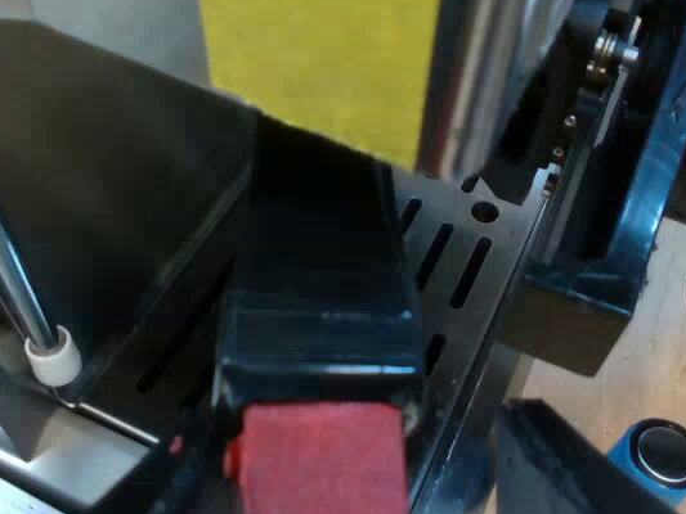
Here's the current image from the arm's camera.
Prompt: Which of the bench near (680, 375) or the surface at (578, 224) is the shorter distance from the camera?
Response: surface at (578, 224)

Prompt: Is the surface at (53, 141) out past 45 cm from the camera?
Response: No.

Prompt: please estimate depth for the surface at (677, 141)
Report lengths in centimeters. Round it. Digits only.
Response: 12

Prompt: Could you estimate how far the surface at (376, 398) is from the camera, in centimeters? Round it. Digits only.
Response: 10

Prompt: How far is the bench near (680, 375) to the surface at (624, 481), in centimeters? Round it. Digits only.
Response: 27

